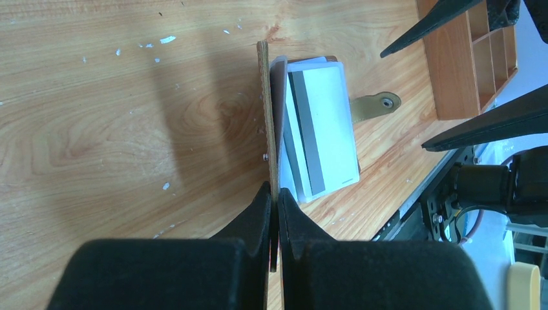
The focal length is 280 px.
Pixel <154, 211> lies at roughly 5.7 in from the camera.
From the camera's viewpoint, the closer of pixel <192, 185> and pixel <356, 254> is pixel <356, 254>.
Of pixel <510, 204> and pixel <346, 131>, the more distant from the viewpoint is pixel <510, 204>.
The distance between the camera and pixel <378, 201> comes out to 11.2 in.
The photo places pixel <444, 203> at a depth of 14.5 in.
